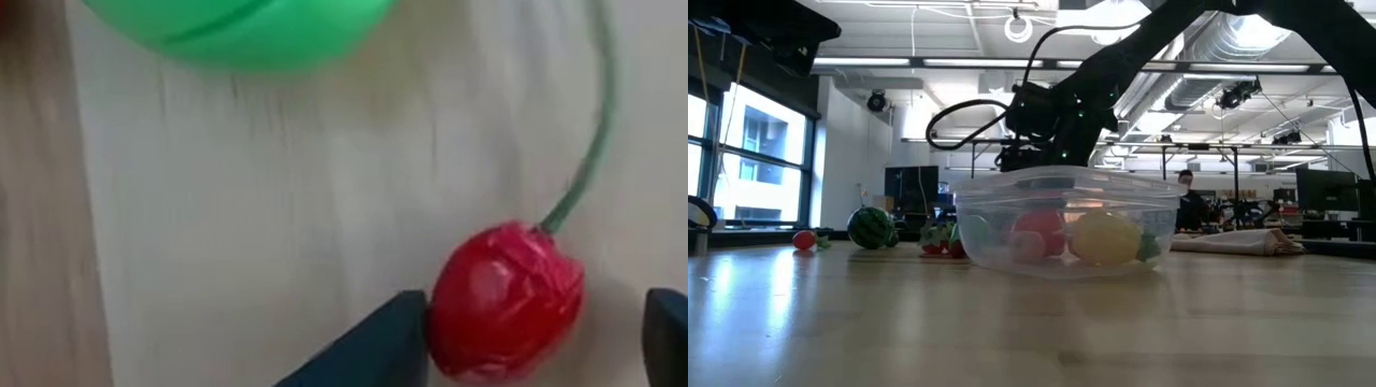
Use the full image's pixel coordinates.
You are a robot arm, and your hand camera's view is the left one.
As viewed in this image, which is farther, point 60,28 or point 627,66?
point 60,28

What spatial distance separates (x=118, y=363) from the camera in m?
0.12

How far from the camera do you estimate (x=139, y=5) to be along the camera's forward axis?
0.09 metres

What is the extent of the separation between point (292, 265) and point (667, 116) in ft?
0.21

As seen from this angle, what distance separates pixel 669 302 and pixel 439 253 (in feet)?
0.12

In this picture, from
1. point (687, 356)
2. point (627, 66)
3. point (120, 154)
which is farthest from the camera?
point (120, 154)

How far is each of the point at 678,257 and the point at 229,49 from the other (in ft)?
0.24

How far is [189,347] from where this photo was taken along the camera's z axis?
11.9cm

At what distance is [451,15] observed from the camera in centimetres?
11.0

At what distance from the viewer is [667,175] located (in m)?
0.10

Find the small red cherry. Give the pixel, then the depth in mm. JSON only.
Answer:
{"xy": [506, 303], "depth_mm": 89}

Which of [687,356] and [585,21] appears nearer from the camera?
[687,356]

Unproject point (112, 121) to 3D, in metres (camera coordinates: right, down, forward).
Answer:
(-0.039, -0.012, 0.127)

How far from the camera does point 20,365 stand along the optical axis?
12.8 centimetres

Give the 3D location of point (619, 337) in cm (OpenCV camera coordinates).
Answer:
(4.3, 2.3, 10.1)

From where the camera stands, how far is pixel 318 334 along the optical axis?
113mm

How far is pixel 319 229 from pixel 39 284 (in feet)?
0.17

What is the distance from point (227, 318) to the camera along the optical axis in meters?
0.12
